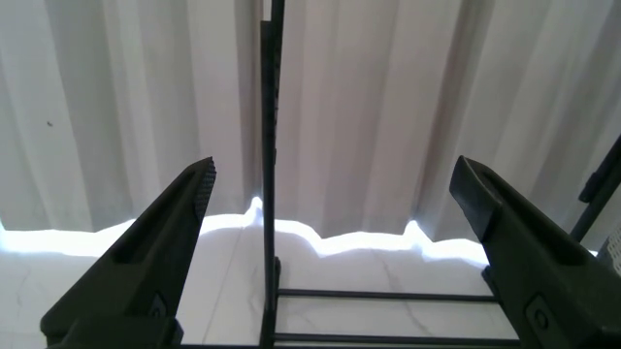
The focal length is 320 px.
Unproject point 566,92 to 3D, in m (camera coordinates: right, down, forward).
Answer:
(0.722, -0.236, 0.880)

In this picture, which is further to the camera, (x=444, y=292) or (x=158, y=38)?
(x=444, y=292)

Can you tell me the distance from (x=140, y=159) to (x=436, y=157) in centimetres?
93.1

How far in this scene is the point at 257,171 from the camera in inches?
41.60

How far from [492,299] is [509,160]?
0.43 meters

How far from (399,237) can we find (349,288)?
0.946ft

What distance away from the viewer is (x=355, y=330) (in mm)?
851

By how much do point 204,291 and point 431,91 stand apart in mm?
858

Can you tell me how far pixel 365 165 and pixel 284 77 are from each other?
0.37m

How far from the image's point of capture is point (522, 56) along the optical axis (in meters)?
0.84

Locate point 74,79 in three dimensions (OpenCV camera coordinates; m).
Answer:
(-0.613, -0.254, 0.824)

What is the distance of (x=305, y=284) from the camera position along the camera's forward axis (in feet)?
3.18

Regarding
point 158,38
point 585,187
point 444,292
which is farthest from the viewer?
point 444,292

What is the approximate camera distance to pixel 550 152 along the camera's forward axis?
963mm

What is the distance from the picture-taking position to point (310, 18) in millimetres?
810

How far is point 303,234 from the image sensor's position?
1118 millimetres

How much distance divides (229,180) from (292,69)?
1.362 ft

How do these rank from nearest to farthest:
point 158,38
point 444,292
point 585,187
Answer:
point 585,187, point 158,38, point 444,292

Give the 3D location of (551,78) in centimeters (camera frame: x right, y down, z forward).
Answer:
(67.0, -27.2, 86.4)

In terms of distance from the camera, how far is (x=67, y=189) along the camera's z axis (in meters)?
0.97

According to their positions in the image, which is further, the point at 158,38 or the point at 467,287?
the point at 467,287

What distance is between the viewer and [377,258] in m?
1.07

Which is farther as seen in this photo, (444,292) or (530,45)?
(444,292)
